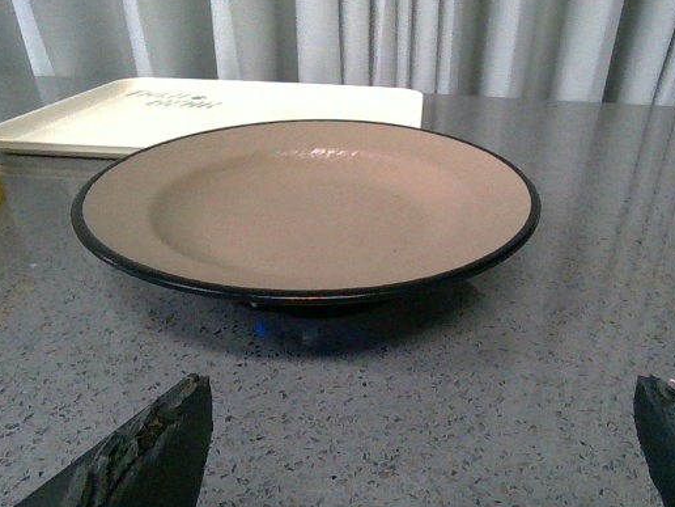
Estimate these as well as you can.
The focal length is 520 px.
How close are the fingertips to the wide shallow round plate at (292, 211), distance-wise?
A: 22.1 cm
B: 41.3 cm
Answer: A
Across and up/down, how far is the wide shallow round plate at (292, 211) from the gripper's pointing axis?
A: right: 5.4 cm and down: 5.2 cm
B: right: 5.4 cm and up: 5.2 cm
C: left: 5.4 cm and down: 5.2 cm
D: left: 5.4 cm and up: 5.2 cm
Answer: C
